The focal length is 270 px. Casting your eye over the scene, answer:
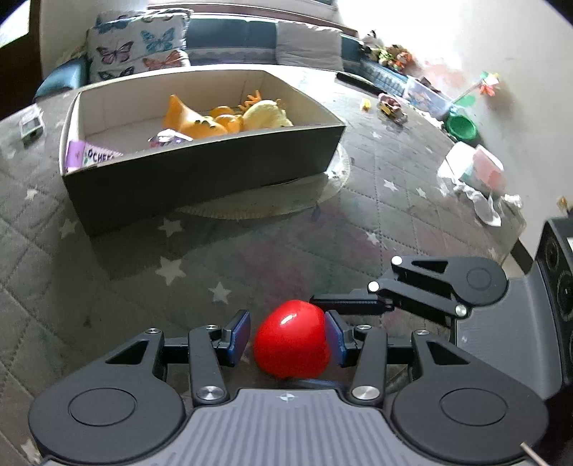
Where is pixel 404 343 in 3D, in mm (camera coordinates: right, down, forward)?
(46, 36, 95)

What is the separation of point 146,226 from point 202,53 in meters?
1.818

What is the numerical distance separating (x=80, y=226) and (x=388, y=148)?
0.457 meters

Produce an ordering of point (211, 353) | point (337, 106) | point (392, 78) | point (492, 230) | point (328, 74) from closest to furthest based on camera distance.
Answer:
point (211, 353)
point (492, 230)
point (337, 106)
point (328, 74)
point (392, 78)

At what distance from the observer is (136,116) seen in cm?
27.9

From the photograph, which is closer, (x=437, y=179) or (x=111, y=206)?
(x=111, y=206)

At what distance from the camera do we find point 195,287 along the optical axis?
0.188 meters

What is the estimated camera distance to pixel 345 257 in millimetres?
241

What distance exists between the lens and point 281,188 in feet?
0.906

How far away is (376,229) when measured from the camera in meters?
0.276

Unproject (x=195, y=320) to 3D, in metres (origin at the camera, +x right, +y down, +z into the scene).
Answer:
(-0.065, 0.047, 0.174)

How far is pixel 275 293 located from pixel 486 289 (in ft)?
0.498

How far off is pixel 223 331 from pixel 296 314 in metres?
0.060

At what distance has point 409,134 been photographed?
0.493m

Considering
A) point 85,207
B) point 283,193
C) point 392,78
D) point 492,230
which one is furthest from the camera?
point 392,78

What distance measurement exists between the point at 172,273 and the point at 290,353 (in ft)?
0.353

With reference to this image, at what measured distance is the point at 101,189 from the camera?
0.156 metres

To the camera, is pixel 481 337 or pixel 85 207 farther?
pixel 85 207

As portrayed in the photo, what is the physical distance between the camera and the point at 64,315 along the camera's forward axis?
143mm

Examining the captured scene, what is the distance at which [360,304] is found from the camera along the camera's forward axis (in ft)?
0.562

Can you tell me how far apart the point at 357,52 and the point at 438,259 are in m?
2.586

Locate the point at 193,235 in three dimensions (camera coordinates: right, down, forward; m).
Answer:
(-0.080, -0.014, 0.214)

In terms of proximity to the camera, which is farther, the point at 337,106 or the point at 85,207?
the point at 337,106
